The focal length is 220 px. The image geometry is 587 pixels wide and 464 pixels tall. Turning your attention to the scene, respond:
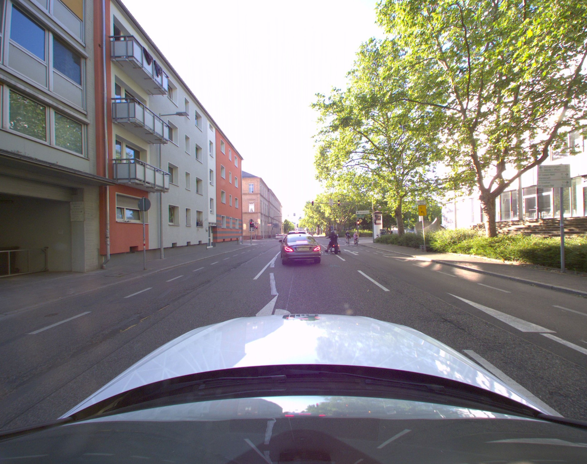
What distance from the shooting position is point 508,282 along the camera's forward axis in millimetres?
6562

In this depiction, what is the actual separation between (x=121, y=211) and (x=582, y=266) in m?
18.4

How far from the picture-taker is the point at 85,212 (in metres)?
8.92

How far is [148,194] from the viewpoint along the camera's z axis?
12.4 m

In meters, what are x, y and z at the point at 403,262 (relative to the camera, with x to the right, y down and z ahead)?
(5.22, 1.54, 10.83)

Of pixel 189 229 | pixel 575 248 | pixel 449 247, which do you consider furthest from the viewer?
pixel 189 229

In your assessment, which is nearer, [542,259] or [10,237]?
[542,259]

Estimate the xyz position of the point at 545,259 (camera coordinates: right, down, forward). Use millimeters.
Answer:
(9014, 1024, 7972)

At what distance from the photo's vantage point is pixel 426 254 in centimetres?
1317

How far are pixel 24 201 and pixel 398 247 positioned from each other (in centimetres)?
2216

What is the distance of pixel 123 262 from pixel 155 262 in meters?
1.38

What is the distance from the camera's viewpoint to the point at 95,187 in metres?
9.34

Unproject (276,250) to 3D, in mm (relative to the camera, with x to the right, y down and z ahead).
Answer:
(-1872, 1699, 19224)

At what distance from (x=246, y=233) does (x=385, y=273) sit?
4331 centimetres

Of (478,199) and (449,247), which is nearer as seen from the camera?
(478,199)

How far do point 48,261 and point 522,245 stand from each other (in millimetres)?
19450

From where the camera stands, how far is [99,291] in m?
6.43

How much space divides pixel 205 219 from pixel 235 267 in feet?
36.2

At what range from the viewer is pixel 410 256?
13.3m

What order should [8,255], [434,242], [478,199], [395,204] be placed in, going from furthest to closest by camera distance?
[395,204]
[434,242]
[478,199]
[8,255]

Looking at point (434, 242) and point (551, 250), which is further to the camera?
point (434, 242)

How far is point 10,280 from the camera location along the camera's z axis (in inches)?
285

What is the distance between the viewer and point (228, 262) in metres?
12.1
